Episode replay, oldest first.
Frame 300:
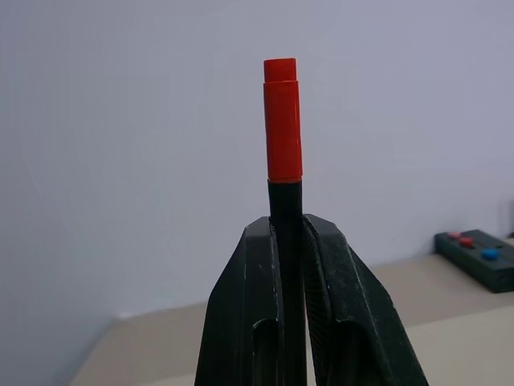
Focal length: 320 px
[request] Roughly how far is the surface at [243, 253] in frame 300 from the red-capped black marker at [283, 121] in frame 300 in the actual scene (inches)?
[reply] 1.6 inches
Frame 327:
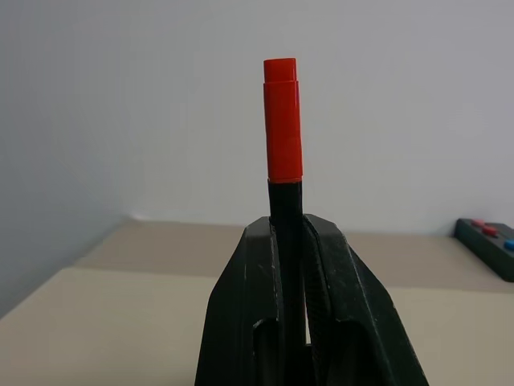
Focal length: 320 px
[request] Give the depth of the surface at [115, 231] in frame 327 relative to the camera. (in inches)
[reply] 21.1 inches
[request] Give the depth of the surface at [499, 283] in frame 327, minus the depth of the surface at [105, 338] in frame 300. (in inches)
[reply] -3.6 inches
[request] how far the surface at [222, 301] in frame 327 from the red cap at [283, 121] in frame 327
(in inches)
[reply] 2.1 inches
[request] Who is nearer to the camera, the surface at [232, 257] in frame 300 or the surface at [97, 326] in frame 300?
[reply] the surface at [232, 257] in frame 300
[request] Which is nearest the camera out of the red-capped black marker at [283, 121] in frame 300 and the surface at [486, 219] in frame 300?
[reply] the red-capped black marker at [283, 121] in frame 300
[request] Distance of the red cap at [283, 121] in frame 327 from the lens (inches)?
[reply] 3.6 inches
